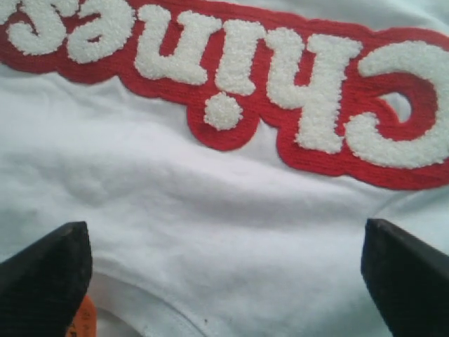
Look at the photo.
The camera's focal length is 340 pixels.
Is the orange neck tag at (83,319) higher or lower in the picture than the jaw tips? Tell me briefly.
The orange neck tag at (83,319) is lower in the picture.
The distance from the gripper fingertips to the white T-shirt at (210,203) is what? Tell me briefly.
Something like 4.8 centimeters.
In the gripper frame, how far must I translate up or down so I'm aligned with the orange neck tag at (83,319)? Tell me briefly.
Should be 4.4 centimeters down.
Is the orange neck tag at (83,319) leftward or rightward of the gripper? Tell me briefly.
I'd say left.
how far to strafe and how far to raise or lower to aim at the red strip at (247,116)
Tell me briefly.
Just 1.1 centimeters to the right and 2.6 centimeters up.
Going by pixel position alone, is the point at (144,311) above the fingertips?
No.
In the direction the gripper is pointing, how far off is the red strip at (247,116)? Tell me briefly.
Something like 7.9 centimeters.
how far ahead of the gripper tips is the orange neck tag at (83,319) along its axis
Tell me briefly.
1.1 centimeters forward.
